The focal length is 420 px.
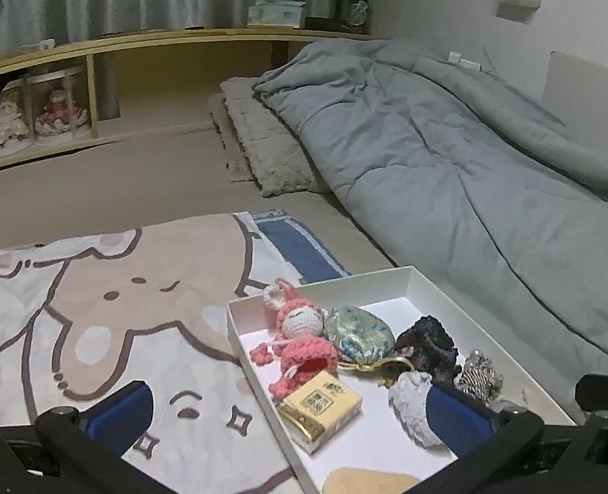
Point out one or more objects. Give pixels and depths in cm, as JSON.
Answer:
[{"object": "yellow box", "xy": [321, 405], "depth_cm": 36.6}, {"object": "white tray", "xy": [430, 290], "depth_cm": 53.4}, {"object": "floral pouch", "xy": [357, 334], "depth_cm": 43.5}, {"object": "pink crochet doll", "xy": [299, 338], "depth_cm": 42.3}, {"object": "grey duvet", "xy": [485, 172], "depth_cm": 65.1}, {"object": "cartoon-print blanket", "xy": [40, 327], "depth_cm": 45.0}]

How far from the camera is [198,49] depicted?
1261 mm

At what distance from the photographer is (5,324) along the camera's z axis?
44.5 cm

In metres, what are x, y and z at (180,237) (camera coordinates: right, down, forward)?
(-0.197, -0.018, 0.643)

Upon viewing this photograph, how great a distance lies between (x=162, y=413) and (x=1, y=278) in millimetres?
380

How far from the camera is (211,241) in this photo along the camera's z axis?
64.0cm

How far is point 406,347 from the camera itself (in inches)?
16.72

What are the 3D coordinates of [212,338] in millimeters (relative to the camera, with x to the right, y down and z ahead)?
(-109, 108, 476)

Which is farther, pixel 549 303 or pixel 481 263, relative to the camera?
pixel 481 263

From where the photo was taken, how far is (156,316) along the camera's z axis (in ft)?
1.638

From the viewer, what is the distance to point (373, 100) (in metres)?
0.863

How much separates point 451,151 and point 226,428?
61.5cm

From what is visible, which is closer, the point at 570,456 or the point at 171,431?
the point at 570,456

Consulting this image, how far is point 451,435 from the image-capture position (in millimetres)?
114

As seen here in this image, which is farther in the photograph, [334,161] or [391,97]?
[391,97]

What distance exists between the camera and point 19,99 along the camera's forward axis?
0.940 metres

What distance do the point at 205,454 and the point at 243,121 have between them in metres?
0.773

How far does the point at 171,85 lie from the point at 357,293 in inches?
43.08
